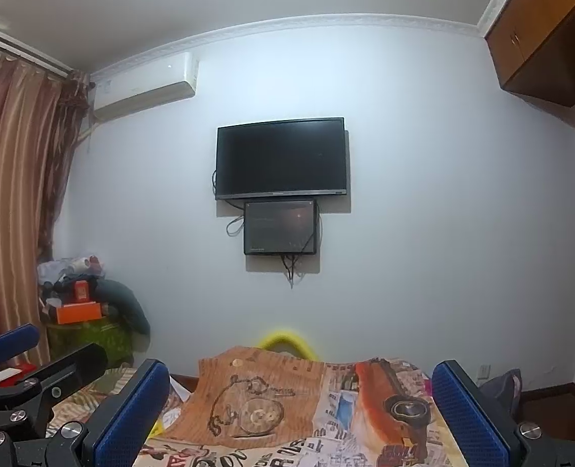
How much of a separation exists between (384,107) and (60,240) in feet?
8.076

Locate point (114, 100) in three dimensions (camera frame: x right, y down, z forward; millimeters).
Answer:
(-1246, -1012, 1886)

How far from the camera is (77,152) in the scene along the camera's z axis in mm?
2074

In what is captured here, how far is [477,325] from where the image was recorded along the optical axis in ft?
4.929

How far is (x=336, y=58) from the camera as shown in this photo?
1.754 m

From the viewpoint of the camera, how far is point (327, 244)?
1683 millimetres

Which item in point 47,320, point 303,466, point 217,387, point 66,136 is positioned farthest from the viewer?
point 66,136

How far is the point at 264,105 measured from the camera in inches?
71.16

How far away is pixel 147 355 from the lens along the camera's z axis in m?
1.835

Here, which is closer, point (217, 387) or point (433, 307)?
point (217, 387)

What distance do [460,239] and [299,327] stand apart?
1034 mm

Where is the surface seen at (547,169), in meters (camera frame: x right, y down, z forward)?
(1.634, -0.479, 1.462)

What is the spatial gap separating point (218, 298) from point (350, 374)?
3.313ft

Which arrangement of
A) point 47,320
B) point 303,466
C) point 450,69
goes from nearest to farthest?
point 303,466 → point 47,320 → point 450,69

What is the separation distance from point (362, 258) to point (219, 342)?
965 millimetres

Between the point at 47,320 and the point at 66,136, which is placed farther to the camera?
the point at 66,136

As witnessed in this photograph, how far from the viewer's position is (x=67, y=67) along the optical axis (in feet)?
6.033

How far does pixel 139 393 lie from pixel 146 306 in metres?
2.000

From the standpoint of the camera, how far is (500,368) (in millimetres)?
1455

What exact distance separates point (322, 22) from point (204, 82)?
2.943 feet

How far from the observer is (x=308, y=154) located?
65.46 inches

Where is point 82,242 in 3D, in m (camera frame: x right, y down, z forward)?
(-1.526, 0.015, 1.986)

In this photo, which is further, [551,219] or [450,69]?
[450,69]
